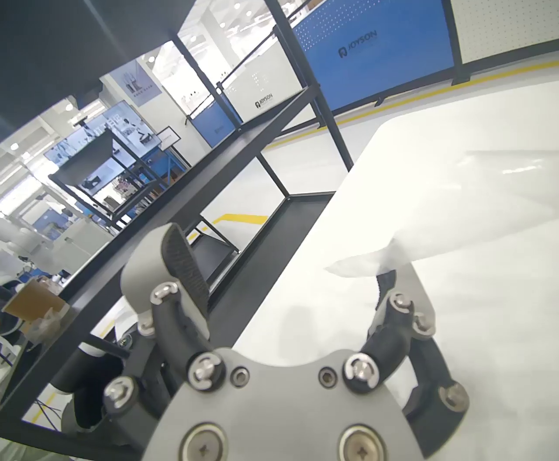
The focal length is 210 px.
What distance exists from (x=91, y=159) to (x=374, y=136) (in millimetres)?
1590

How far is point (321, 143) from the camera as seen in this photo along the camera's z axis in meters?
2.140

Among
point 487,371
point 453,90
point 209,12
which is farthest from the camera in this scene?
point 209,12

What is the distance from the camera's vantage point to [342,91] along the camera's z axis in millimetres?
2147

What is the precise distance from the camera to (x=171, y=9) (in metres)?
0.458

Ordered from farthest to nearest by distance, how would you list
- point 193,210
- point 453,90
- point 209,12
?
point 209,12 > point 453,90 > point 193,210

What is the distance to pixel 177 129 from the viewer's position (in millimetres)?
3721

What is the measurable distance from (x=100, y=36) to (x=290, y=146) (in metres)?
2.382

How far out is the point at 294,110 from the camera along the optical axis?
0.455 meters

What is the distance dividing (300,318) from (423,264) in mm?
122

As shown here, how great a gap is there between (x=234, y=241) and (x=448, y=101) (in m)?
1.981

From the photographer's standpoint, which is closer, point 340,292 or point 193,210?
point 340,292

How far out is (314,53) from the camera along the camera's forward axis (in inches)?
79.58

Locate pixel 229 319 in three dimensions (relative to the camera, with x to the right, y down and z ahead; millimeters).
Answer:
(-170, 278, 641)

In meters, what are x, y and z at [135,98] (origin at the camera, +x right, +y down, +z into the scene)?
(-2.472, -2.171, 3.270)

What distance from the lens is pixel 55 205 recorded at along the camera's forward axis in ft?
10.717

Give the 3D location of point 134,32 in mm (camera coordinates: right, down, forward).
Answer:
(-352, -461, 441)

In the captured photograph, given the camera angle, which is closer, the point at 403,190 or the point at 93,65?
the point at 403,190

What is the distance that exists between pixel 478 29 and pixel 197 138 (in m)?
4.111

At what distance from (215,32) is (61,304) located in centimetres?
414.7

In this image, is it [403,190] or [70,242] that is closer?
[403,190]

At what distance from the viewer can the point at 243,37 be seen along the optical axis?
9.995 feet

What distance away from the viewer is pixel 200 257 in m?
1.770
